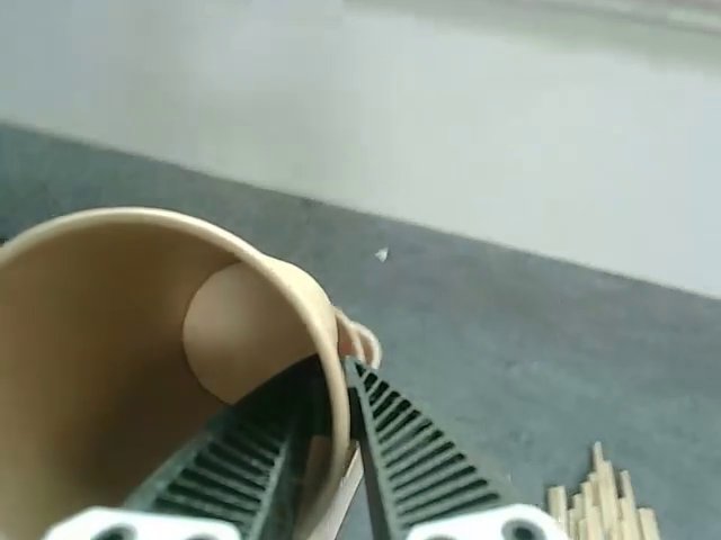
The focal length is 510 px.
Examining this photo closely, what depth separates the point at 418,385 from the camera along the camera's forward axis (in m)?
0.417

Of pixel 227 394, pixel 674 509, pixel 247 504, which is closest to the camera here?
pixel 247 504

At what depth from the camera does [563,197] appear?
47.6 centimetres

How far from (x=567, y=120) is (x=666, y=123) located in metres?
0.075

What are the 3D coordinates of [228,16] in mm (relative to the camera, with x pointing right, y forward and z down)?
(-128, 446, -223)

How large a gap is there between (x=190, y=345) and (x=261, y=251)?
0.350 meters

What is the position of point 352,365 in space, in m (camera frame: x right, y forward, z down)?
(-0.006, 0.129, 0.024)

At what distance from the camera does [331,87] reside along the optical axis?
0.465 meters

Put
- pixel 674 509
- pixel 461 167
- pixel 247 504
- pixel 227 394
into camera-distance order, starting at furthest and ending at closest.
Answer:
1. pixel 461 167
2. pixel 674 509
3. pixel 227 394
4. pixel 247 504

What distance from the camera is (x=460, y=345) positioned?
1.444 ft

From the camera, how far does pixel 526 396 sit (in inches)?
16.07

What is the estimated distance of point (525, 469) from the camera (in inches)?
14.63

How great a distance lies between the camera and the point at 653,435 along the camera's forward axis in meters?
0.384

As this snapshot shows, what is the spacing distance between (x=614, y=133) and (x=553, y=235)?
0.373 ft

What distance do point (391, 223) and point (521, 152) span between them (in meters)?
0.150

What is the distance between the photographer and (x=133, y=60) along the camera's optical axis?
502 millimetres

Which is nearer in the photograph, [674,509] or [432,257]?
[674,509]

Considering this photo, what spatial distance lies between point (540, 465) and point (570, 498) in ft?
0.094

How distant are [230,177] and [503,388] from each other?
378 mm

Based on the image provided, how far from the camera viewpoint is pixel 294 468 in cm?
10.0

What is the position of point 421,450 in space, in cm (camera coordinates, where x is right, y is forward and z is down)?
(0.9, 9.5, 3.4)

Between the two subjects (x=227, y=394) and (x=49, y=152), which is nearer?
(x=227, y=394)
